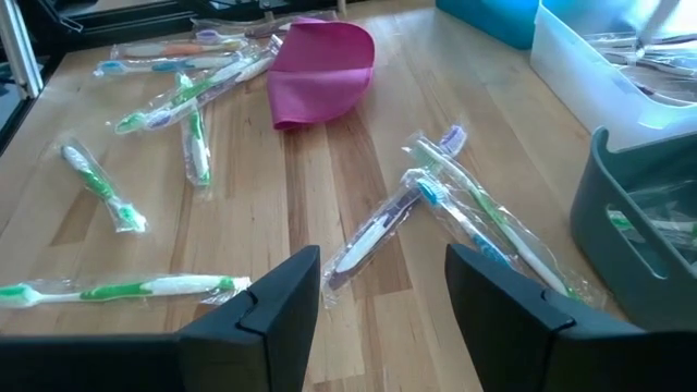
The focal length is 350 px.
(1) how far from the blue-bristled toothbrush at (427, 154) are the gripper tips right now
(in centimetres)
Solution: I'd put it at 21.4 cm.
